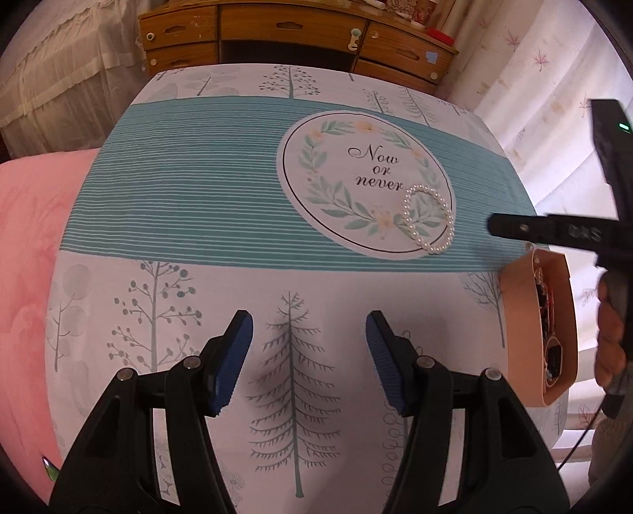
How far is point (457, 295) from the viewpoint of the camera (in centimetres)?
19.3

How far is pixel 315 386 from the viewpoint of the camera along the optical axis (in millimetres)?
147

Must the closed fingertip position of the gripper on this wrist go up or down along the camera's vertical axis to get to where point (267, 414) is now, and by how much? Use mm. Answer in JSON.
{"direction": "down", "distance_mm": 77}

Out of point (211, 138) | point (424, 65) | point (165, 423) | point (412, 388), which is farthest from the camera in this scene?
point (424, 65)

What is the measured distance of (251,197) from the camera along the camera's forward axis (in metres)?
0.201

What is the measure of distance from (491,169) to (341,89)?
0.270 m

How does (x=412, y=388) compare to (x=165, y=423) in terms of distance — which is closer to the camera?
(x=412, y=388)

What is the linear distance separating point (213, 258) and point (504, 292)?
0.289 meters

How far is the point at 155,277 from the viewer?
0.158 meters

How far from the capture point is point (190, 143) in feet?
0.715

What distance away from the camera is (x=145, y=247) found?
0.166 m

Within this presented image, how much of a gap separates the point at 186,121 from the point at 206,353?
267 mm

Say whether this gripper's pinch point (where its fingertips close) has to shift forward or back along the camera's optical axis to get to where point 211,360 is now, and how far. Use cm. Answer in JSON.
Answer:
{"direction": "back", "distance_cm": 5.3}

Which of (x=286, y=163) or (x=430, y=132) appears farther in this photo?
(x=430, y=132)

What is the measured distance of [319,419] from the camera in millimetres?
137

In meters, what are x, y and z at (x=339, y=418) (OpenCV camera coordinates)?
(0.020, 0.119, 0.139)

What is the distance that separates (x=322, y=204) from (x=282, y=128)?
110 millimetres

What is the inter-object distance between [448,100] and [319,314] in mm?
902

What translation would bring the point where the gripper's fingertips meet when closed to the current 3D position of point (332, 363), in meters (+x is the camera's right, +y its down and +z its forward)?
(0.016, 0.045, 0.025)

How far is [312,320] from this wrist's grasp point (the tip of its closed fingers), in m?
0.039

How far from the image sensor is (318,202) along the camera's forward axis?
0.209 m

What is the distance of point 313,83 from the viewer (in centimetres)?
30.2

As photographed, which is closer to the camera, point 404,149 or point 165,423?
point 165,423

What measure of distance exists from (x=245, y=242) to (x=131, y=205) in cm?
12.2

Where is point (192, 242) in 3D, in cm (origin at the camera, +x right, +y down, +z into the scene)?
(-9.2, -0.5, 17.6)

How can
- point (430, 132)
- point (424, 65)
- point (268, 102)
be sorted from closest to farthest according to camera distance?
1. point (268, 102)
2. point (430, 132)
3. point (424, 65)

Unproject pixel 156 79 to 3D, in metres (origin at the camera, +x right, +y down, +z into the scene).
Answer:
(-0.260, -0.286, 0.272)
